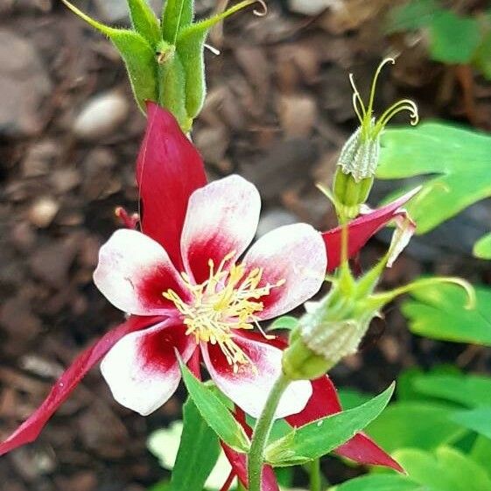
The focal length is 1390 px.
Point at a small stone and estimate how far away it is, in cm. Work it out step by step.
Position in the image: (101, 115)
Endpoints: (76, 135), (124, 97)
Span in the image = sqrt((124 - 76)^2 + (135 - 97)^2) = 61 px
Actual span: about 2.1 cm
Depth = focal length * actual span / span in the image = 1390 * 2.1 / 61 = 47.9 cm
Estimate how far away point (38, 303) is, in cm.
44.7
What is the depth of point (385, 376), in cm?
45.2
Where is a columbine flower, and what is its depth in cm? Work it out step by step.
Position in the image: (207, 298)
Endpoints: (115, 396), (290, 225)
Span in the image = sqrt((290 - 115)^2 + (396 - 225)^2) = 245 px
Actual span: about 3.9 cm
Depth = focal length * actual span / span in the image = 1390 * 3.9 / 245 = 22.1 cm
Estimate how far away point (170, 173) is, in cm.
21.9
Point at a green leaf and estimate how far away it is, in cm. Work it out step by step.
Position in the image: (325, 433)
Endpoints: (267, 461), (393, 391)
Span in the image = sqrt((393 - 267)^2 + (461 - 391)^2) = 144 px
Actual span: about 2.2 cm
Depth = focal length * actual span / span in the image = 1390 * 2.2 / 144 = 21.2 cm
